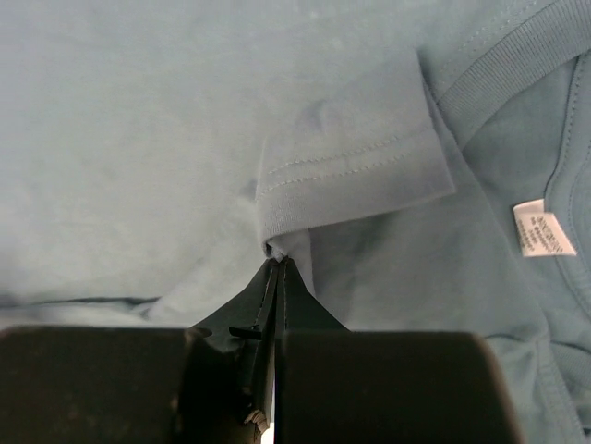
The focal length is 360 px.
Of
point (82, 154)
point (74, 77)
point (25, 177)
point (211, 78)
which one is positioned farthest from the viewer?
point (25, 177)

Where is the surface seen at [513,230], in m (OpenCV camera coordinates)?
(0.095, 0.001, 0.156)

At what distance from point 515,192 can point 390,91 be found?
0.07 m

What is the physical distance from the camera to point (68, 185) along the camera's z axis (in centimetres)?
22.6

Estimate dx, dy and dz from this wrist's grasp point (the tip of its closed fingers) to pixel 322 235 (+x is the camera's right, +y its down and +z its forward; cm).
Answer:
(2.0, -1.3, 3.6)

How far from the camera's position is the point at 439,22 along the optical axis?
0.14m

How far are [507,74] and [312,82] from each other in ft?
0.25

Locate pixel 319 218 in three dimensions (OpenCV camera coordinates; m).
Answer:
(0.009, -0.003, 0.144)

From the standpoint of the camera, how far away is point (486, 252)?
0.537 feet

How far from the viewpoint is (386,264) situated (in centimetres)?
18.7

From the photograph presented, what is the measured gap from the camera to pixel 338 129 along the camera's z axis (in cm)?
15.1

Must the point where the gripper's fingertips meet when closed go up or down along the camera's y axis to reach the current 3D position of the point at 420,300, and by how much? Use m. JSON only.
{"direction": "down", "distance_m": 0.021}

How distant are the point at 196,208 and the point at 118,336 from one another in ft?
0.59

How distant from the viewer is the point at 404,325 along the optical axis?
0.647 feet

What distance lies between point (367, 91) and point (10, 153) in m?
0.23

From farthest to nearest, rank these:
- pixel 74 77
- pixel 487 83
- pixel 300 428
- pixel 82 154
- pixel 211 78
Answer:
pixel 82 154, pixel 74 77, pixel 211 78, pixel 487 83, pixel 300 428

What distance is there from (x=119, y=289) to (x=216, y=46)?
0.18m

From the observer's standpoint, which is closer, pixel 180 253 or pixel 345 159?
pixel 345 159

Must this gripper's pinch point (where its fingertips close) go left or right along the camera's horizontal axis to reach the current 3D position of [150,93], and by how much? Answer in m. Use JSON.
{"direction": "left", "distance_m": 0.067}

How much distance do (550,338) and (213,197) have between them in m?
0.18

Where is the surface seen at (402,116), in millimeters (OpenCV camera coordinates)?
(42, -44, 141)

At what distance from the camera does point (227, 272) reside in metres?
0.21

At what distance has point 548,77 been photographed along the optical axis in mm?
131

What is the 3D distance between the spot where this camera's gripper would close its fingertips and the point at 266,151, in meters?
0.06

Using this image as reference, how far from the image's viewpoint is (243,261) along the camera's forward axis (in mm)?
209

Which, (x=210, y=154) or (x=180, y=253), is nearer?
(x=210, y=154)
